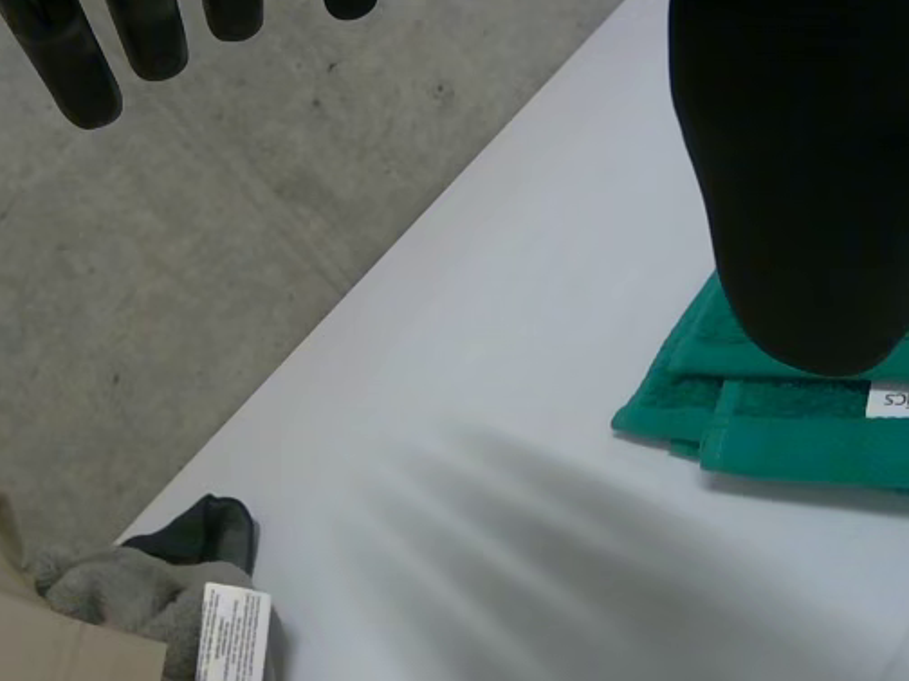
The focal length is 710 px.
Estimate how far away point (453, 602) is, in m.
0.28
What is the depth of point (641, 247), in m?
0.38
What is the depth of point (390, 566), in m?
0.33
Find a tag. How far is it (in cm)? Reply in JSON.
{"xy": [237, 613], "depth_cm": 30.2}
